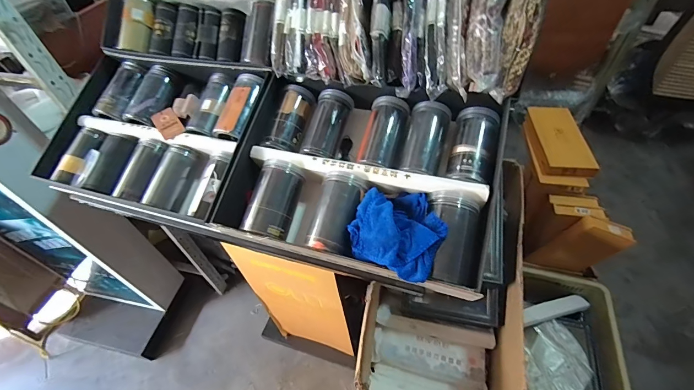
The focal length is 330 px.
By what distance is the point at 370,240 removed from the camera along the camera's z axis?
16.65 inches

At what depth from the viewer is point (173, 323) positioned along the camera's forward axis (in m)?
1.29

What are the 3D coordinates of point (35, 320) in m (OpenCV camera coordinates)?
(-1.160, 0.469, 1.227)

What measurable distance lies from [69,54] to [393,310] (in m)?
1.45

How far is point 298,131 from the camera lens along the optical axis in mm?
568

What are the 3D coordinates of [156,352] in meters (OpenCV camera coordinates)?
(-0.718, 0.593, 1.243)

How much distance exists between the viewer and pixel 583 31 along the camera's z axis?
1544 millimetres

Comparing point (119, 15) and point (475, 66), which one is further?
point (119, 15)

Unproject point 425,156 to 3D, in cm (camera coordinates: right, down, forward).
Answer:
(11.6, -5.6, 48.5)

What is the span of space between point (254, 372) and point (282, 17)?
3.877 ft

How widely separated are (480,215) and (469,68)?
206mm

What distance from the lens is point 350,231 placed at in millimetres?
452

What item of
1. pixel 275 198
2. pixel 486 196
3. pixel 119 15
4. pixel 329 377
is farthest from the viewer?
pixel 329 377

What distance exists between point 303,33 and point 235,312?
116.6cm

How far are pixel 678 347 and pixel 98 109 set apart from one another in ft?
6.04

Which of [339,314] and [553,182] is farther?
[553,182]

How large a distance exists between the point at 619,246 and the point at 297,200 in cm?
96.9

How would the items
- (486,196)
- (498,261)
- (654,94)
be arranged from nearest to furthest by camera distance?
1. (486,196)
2. (498,261)
3. (654,94)

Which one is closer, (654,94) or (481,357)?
(481,357)

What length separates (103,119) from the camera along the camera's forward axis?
63.2 cm

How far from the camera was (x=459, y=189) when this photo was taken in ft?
1.49

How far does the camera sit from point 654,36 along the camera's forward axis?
1800mm

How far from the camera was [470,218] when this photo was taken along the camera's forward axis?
1.431 ft
